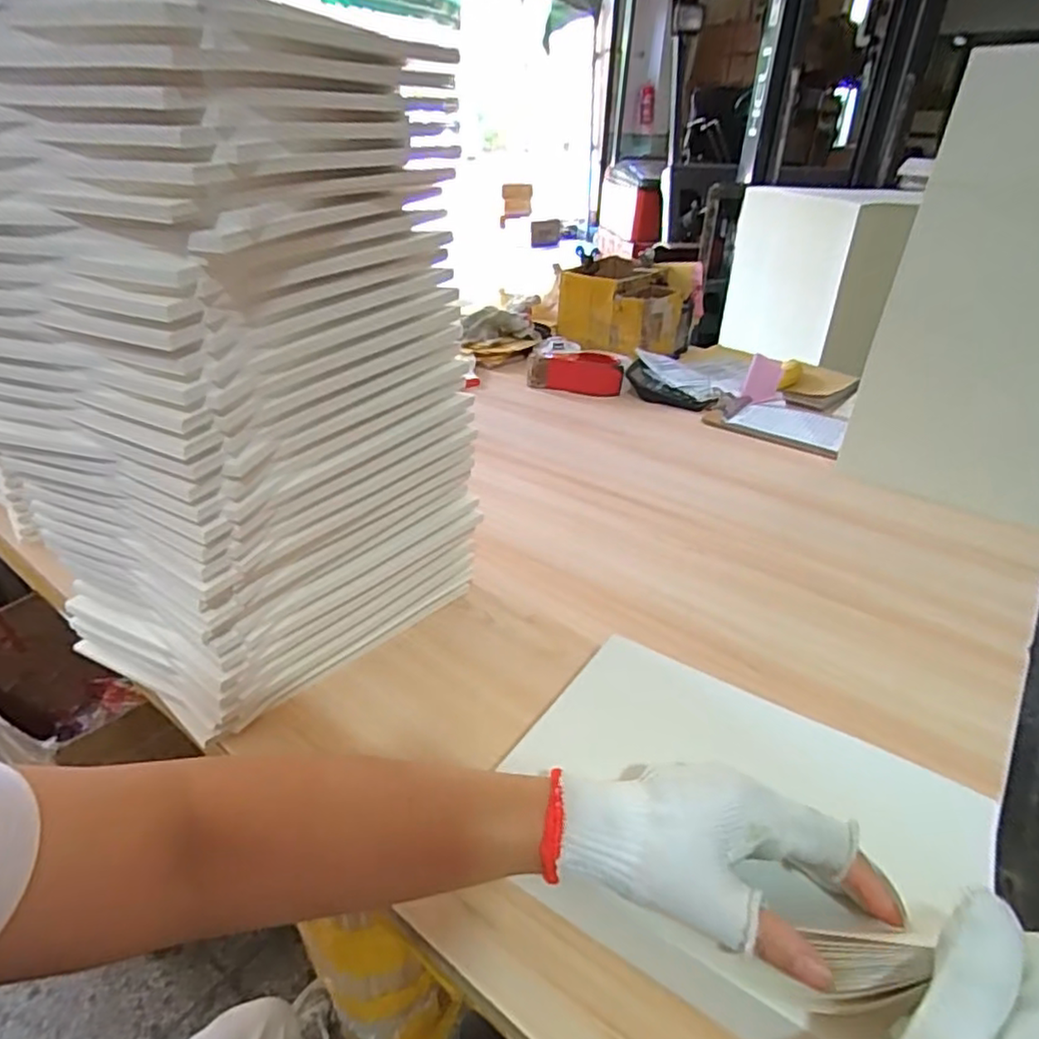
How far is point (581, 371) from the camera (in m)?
1.138
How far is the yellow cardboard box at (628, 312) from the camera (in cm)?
132.8
